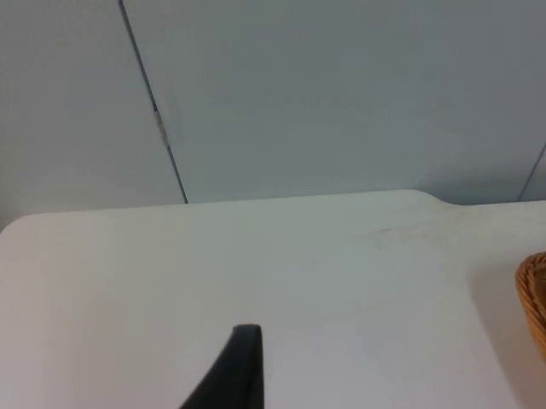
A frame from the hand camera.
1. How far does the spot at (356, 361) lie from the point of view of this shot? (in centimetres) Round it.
48 cm.
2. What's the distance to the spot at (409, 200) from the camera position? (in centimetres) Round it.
That's 60 cm.
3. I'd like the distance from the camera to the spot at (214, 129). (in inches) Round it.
Around 20 in.
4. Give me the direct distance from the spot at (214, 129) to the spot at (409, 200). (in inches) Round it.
roughly 9 in
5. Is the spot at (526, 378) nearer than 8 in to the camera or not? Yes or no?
no
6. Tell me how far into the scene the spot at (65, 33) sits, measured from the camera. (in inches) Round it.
The camera is 16 in from the spot at (65, 33).
